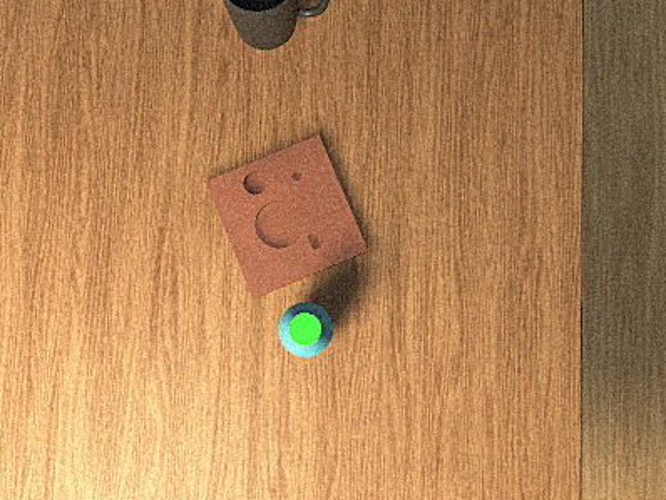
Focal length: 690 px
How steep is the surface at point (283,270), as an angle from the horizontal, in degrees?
around 0°
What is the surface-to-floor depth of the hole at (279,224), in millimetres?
around 7 mm
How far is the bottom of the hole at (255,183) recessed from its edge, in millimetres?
around 10 mm
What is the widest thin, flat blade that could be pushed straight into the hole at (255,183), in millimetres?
around 26 mm
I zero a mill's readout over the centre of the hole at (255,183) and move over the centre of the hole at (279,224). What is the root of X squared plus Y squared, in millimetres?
around 53 mm
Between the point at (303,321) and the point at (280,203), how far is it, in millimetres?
around 175 mm
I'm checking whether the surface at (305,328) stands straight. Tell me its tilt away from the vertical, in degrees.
around 90°
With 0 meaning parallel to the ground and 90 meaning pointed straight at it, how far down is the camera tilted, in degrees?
around 83°
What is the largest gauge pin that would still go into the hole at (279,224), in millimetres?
around 53 mm
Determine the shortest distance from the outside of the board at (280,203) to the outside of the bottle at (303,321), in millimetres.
around 27 mm
